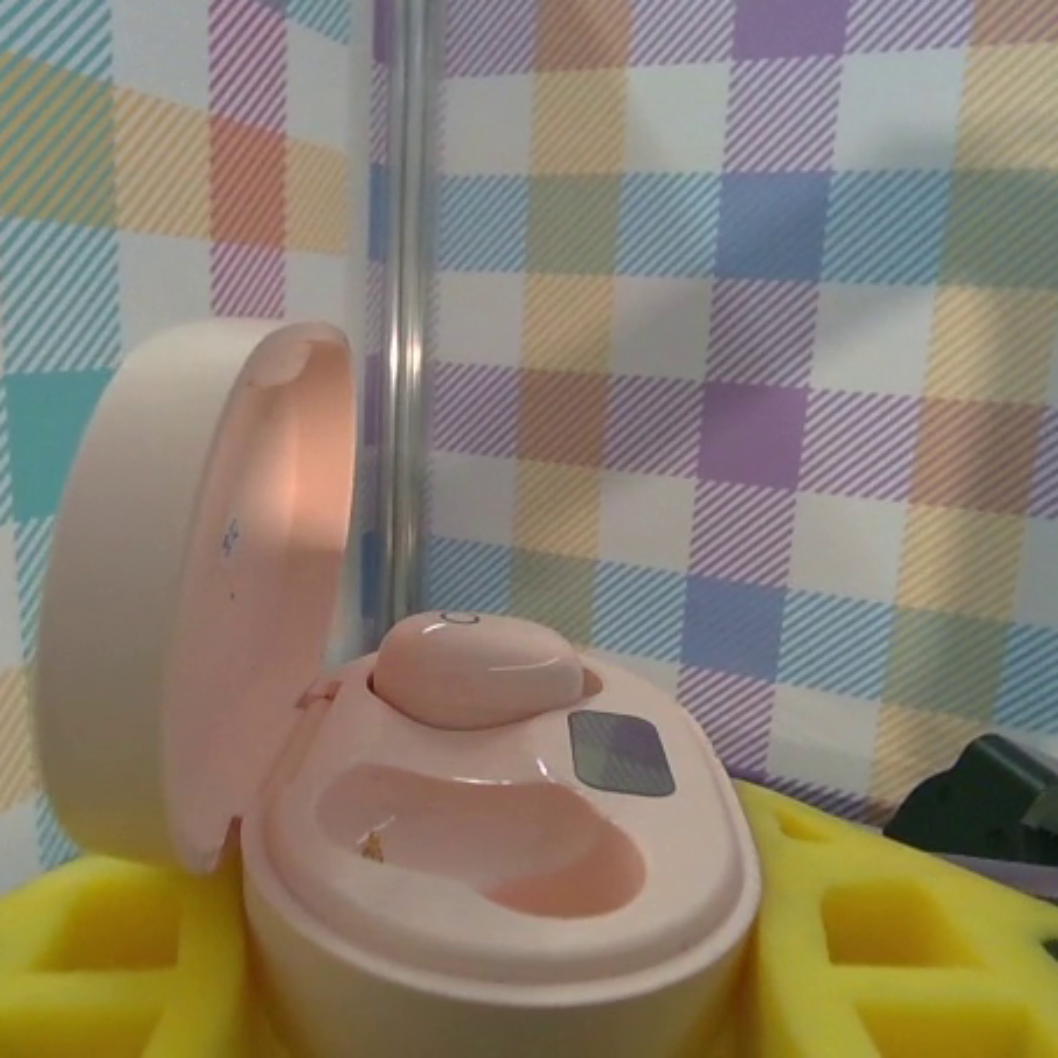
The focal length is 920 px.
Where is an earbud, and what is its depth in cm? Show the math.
Location: (456, 671)
Edges: (374, 671), (582, 671)
Size in the image = 582 − 374 = 208 px
Physical size ≈ 2.0 cm
Depth = focal length × physical size ÷ size in the image = 920 × 2.0 ÷ 208 = 8.8 cm
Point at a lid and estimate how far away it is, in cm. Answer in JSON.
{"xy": [145, 736], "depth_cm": 5.6}
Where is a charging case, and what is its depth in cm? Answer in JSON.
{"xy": [536, 884], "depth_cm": 6.6}
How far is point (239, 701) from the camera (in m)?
0.077
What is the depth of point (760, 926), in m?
0.062
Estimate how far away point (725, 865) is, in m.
0.063
